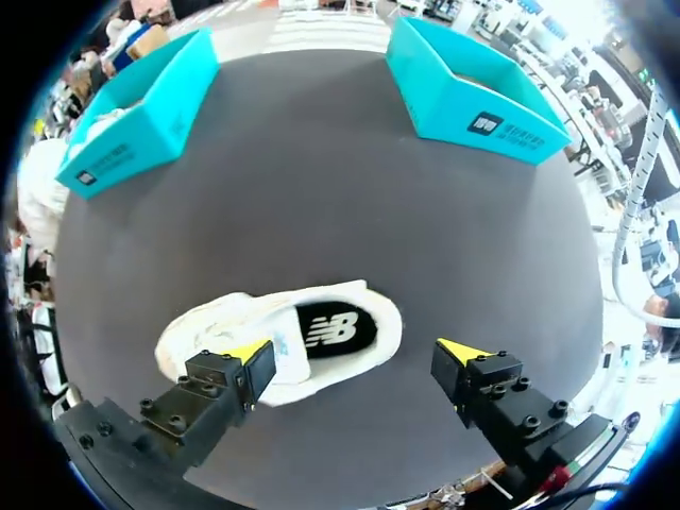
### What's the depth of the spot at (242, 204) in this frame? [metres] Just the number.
0.27

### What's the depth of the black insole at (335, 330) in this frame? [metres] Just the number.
0.22

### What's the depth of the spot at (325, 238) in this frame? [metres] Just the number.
0.28

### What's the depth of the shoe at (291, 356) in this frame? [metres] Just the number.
0.16

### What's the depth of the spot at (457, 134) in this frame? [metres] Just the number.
0.31

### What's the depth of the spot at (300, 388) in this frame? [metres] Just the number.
0.16

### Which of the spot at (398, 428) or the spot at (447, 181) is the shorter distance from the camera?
spot at (398, 428)

